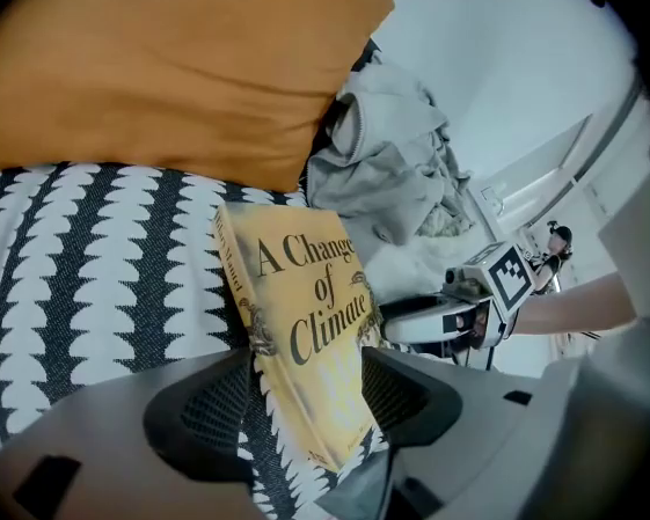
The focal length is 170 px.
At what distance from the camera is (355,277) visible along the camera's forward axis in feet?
0.669

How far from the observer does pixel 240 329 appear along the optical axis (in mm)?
120

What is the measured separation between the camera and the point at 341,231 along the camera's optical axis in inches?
8.96

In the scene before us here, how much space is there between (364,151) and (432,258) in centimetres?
18.4

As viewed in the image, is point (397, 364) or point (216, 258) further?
point (216, 258)

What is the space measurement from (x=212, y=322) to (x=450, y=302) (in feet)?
0.758

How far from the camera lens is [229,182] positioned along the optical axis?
0.172m

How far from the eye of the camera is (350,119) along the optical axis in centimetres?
19.0

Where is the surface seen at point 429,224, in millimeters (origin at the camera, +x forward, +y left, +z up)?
(263, -169, 58)

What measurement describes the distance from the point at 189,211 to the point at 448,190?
46.3 cm

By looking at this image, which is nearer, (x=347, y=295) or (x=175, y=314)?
(x=175, y=314)

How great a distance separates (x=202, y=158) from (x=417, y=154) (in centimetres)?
31.7

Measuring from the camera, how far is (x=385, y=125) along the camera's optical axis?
0.200 meters

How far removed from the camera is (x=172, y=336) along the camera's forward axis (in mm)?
85

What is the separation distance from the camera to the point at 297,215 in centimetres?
17.3

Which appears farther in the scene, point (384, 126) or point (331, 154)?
point (331, 154)

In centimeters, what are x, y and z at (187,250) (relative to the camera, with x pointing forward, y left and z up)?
(11.3, 10.7, 0.8)
